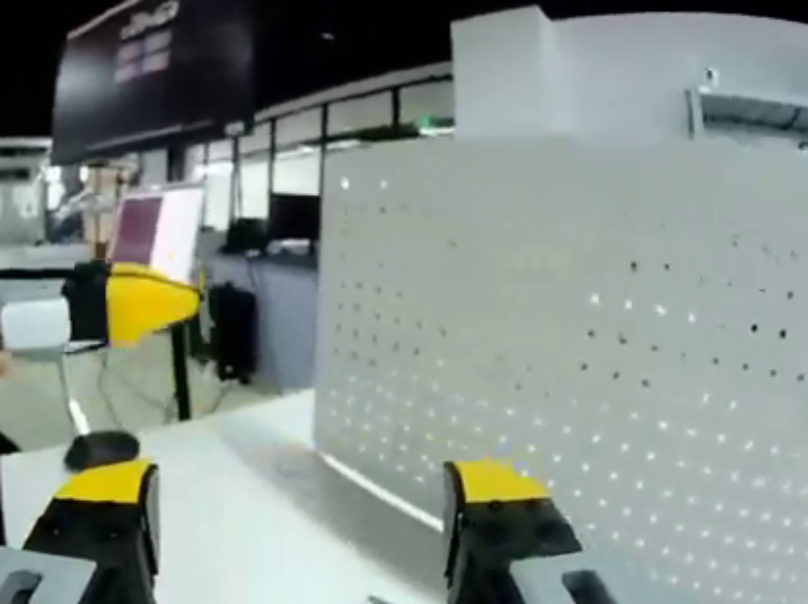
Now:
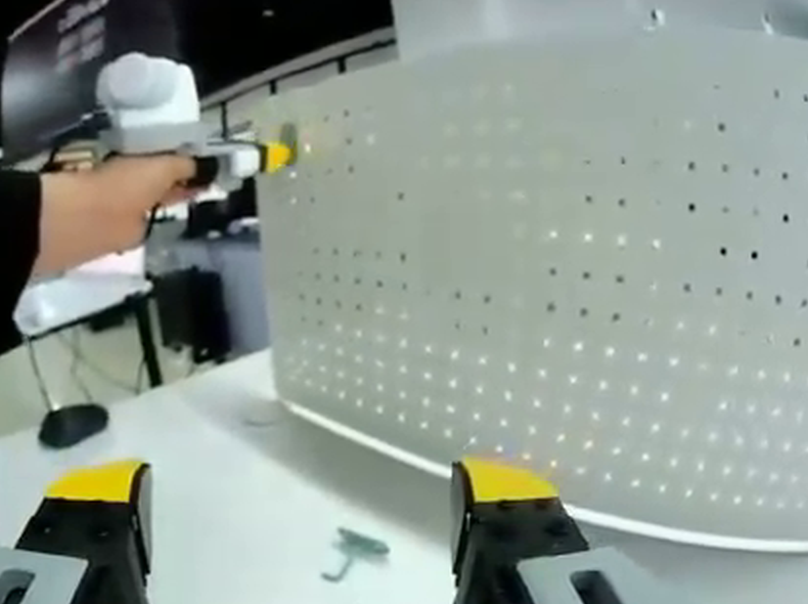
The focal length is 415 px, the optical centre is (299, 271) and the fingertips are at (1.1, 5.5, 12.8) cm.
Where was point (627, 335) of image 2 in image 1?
[653, 401]
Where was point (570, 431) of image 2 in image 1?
[586, 487]
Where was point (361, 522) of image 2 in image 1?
[390, 589]
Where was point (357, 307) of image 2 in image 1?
[396, 358]
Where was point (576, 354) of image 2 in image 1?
[602, 416]
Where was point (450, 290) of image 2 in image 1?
[486, 347]
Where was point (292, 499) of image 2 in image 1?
[321, 557]
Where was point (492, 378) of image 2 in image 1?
[519, 432]
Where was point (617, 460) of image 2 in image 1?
[628, 519]
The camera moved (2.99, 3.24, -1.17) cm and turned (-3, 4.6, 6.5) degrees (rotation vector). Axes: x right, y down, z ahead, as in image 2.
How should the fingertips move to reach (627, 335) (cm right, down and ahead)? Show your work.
Match in image 1: (653, 401)
Lens distortion: too large to triangulate
Depth by eye: about 21.2 cm
Right of the camera: about 22.0 cm
Down from the camera: about 4.3 cm
From the fingertips = (right, down, depth) - fingertips = (22.0, 4.3, 21.2) - (1.1, 5.5, 12.8) = (20.9, -1.2, 8.4) cm
Between the fingers? no
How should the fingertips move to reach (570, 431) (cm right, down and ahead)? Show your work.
Match in image 1: (586, 487)
Lens distortion: too large to triangulate
Depth by eye: about 25.0 cm
Right of the camera: about 20.6 cm
Down from the camera: about 12.2 cm
From the fingertips = (right, down, depth) - fingertips = (20.6, 12.2, 25.0) - (1.1, 5.5, 12.8) = (19.5, 6.7, 12.2) cm
Between the fingers? no
